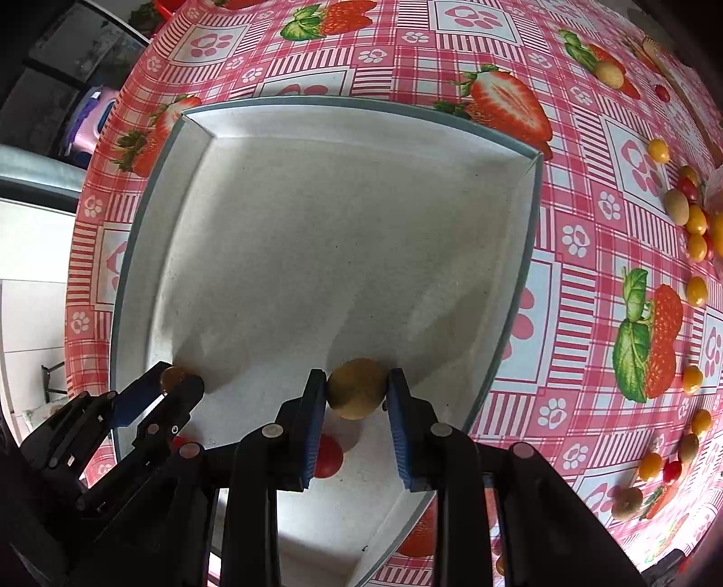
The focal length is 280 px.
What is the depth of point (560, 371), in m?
0.12
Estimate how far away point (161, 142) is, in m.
0.16
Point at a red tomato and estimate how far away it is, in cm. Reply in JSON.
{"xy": [330, 457], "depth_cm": 11.8}
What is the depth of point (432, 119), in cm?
9.5
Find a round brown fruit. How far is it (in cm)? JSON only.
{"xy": [355, 390], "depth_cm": 10.8}
